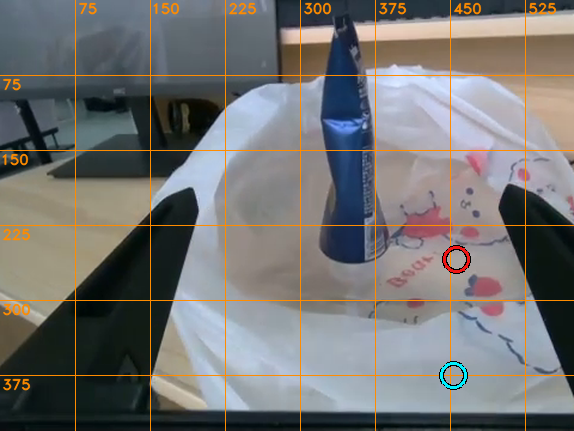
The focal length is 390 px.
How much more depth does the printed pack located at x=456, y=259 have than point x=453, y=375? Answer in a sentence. The depth of the printed pack located at x=456, y=259 exceeds that of point x=453, y=375 by 13.3cm.
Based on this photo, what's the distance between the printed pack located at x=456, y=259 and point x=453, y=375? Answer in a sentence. In the real scene, the printed pack located at x=456, y=259 and point x=453, y=375 are separated by 15.2cm, point to point.
